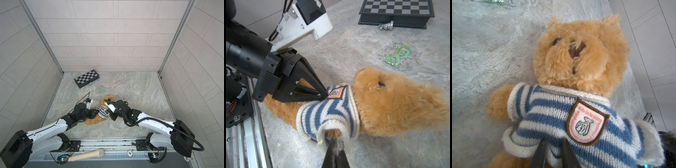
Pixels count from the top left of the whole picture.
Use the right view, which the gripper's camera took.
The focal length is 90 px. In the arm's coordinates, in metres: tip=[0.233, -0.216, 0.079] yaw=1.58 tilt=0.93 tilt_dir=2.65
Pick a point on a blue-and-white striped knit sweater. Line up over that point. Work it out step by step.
Blue-and-white striped knit sweater: at (547, 110)
Going straight down, the gripper lands at: (552, 143)
Offset right in the picture ≈ -0.011 m
Offset up in the picture ≈ 0.029 m
Picture right, in the arm's axes = (cos(yaw), sin(yaw)) = (cos(1.58), sin(1.58)) = (-0.009, 1.000)
Picture up, in the arm's axes = (-sin(yaw), cos(yaw)) = (-1.000, -0.009)
Move = offset right * picture right + offset up * picture up = -0.011 * (-0.009, 1.000) + 0.029 * (-1.000, -0.009) = (-0.029, -0.011) m
Target = tip + move = (0.233, -0.216) + (-0.029, -0.011) = (0.204, -0.227) m
Length of the move = sqrt((-0.029)^2 + (-0.011)^2) = 0.031 m
Lined up before the move (within 0.02 m)? 0.031 >= 0.02, so no
